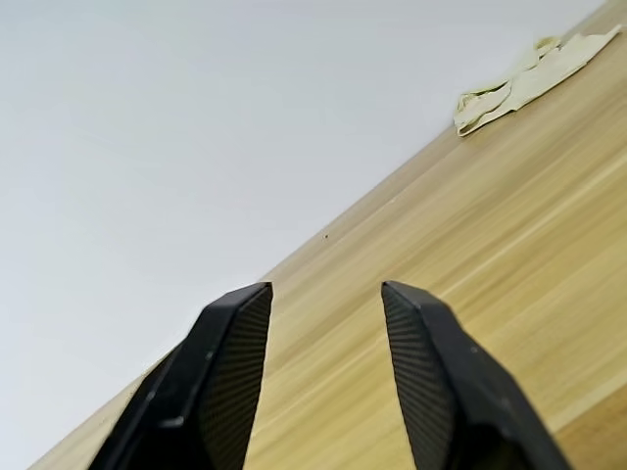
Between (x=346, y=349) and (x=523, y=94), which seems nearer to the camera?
(x=346, y=349)

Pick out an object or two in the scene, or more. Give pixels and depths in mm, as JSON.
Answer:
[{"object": "pale crumpled cloth", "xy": [529, 78], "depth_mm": 451}]

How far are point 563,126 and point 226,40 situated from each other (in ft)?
1.529

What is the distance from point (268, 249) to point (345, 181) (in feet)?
0.633

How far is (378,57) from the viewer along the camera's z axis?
0.487 meters

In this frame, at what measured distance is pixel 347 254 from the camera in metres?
0.445

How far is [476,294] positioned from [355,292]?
0.480 ft

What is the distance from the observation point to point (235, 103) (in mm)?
481

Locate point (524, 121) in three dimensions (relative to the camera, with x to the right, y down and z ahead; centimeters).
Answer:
(26.9, -17.2, 38.7)

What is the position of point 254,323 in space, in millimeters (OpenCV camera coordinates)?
(-17, 19, 80)

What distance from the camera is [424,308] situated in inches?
2.80

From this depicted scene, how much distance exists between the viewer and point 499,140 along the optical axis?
1.298 ft

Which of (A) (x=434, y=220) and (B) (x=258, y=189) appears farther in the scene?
(B) (x=258, y=189)

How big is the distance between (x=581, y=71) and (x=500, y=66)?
0.478 feet

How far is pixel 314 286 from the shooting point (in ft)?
1.420

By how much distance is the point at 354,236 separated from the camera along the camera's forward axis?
1.565 ft

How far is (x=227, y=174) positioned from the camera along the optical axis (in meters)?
0.512
